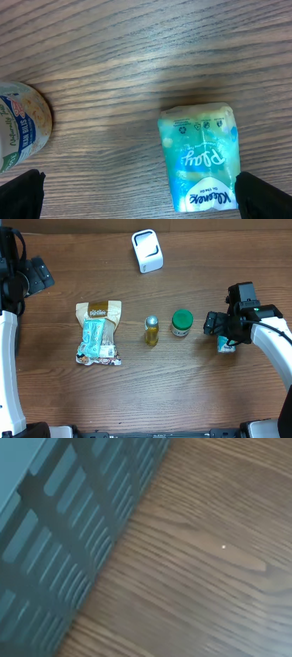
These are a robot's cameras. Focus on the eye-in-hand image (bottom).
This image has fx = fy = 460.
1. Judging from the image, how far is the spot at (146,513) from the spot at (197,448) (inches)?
Roughly 3.2 in in a straight line.
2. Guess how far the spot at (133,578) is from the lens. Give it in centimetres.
It's roughly 42.4 cm from the lens.
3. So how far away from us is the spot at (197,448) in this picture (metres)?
0.456 m from the camera.
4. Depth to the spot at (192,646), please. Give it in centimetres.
The camera is 39.9 cm from the spot at (192,646).
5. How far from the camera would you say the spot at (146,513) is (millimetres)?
442 mm or so.
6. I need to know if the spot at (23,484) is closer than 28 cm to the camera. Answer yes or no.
Yes
